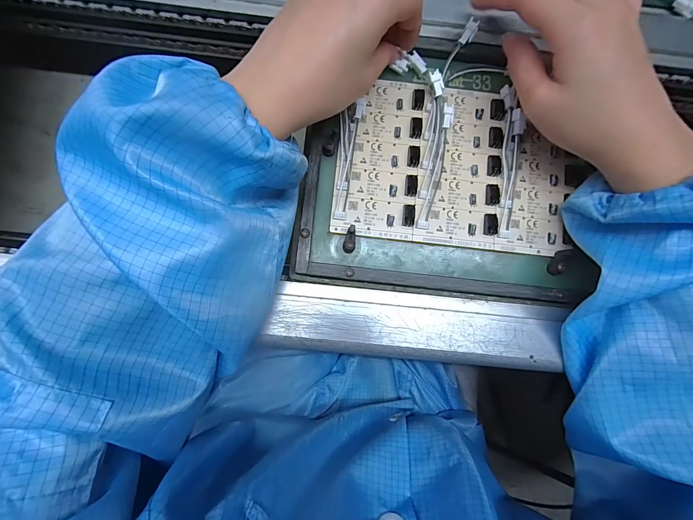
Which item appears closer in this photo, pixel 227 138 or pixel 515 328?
pixel 227 138

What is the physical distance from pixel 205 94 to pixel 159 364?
155mm

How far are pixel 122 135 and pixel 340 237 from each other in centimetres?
15.3

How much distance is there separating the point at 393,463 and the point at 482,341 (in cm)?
13.3

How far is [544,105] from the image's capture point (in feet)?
0.692

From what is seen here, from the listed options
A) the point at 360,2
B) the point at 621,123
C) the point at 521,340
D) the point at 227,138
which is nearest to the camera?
the point at 227,138

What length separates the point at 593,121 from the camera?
0.203 meters

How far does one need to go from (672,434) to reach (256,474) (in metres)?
0.273

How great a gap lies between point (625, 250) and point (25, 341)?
0.343m

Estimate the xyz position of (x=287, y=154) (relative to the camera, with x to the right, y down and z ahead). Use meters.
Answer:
(-0.032, -0.057, 0.175)

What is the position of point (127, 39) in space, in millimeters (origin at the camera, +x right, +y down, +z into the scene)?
(-202, -203, 296)

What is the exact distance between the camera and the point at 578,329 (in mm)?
237

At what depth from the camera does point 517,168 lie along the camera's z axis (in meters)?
0.264

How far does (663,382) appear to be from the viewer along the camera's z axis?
0.693 ft

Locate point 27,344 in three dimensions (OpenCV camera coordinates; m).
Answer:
(-0.154, 0.040, 0.153)

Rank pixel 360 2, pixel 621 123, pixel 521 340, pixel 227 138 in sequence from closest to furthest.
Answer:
pixel 227 138
pixel 360 2
pixel 621 123
pixel 521 340

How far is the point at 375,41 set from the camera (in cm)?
19.3

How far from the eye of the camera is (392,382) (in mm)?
447

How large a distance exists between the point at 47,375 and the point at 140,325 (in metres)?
0.044

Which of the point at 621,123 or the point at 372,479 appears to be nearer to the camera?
the point at 621,123

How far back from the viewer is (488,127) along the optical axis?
269mm

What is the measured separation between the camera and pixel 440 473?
266 millimetres

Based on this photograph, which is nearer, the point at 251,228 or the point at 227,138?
the point at 227,138
